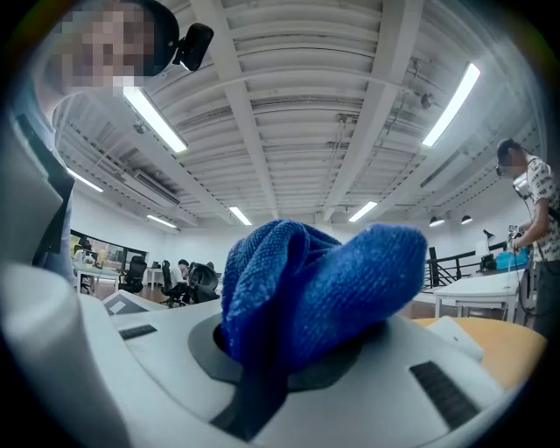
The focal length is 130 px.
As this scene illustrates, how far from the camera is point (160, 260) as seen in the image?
11.538 ft

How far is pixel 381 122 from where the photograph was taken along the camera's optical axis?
103.9cm

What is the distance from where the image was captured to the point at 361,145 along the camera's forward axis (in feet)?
4.58

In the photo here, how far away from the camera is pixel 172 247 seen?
3.64 meters

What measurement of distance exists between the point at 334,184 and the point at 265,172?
1382 mm

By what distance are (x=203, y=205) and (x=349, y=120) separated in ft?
12.20

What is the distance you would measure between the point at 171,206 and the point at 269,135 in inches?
122.39

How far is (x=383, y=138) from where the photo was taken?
1.44 meters

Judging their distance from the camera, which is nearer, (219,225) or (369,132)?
(369,132)

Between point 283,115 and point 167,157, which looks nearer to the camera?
point 283,115

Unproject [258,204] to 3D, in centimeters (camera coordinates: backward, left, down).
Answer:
(-342.8, 55.1, -47.9)

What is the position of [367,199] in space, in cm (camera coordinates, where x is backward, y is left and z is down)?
(-303.3, -226.4, -58.4)

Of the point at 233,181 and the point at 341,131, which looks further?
the point at 233,181

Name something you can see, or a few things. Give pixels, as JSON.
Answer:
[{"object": "cloth", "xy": [306, 275]}]

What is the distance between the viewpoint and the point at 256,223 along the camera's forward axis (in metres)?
3.73

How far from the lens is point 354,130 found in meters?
1.41

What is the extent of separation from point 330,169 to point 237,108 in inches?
68.17

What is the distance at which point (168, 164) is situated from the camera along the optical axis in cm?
177.1
